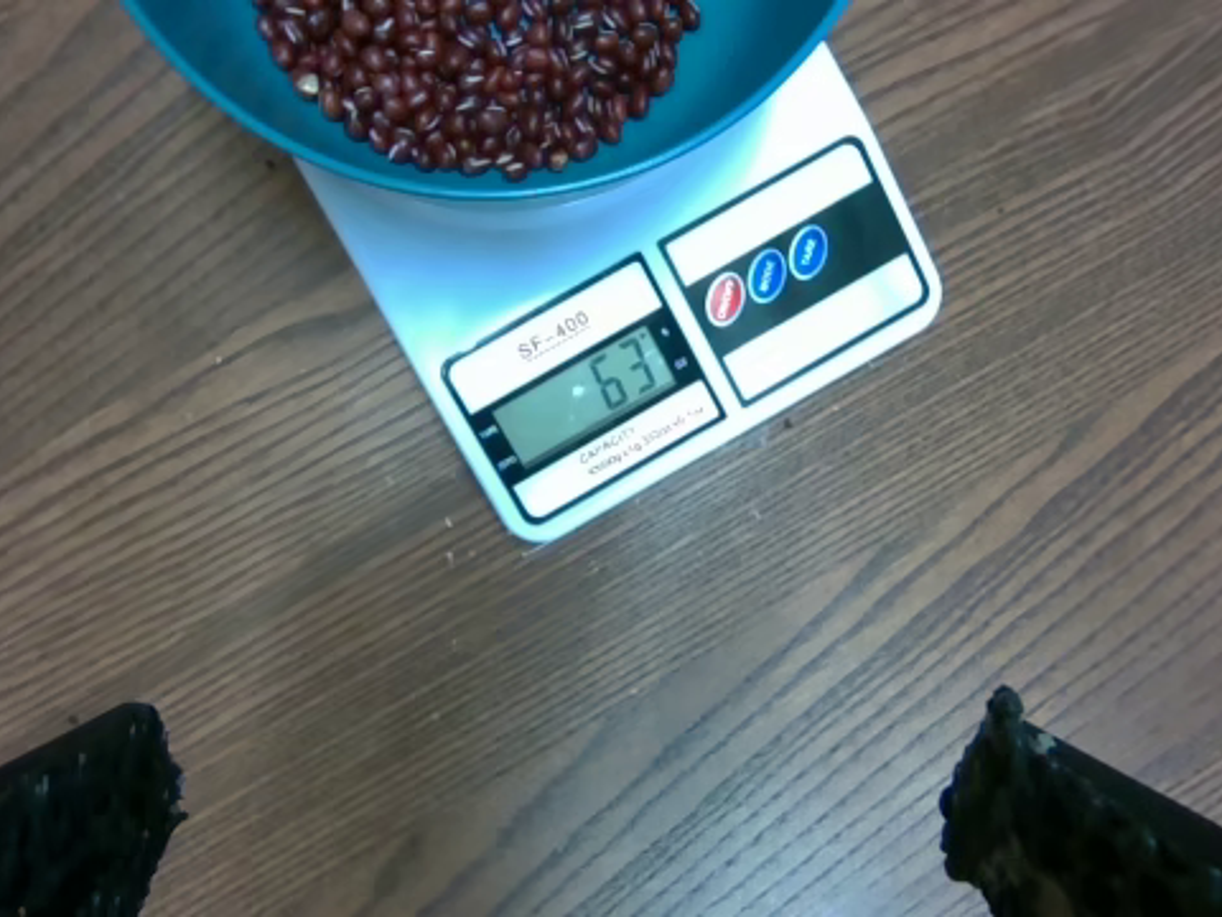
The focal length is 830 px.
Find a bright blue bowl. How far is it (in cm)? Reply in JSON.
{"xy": [757, 39], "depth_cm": 19.2}
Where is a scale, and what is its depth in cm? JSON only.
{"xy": [625, 317], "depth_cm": 24.2}
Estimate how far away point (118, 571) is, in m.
0.26
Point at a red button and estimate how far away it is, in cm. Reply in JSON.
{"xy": [726, 294], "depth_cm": 24.4}
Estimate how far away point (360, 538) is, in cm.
25.8
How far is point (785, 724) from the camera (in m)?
0.27
